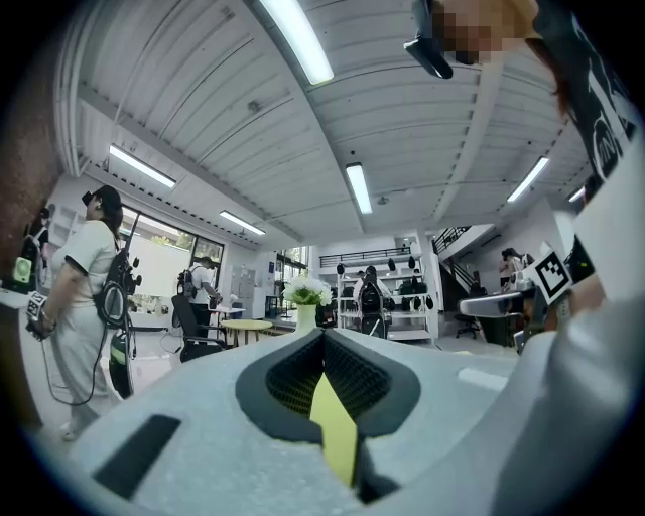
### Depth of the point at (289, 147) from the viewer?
~177.8 cm

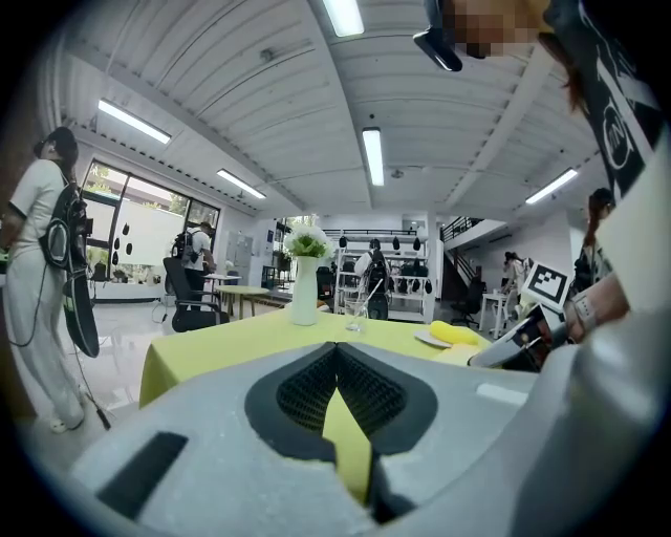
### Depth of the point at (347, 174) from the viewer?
~283.6 cm

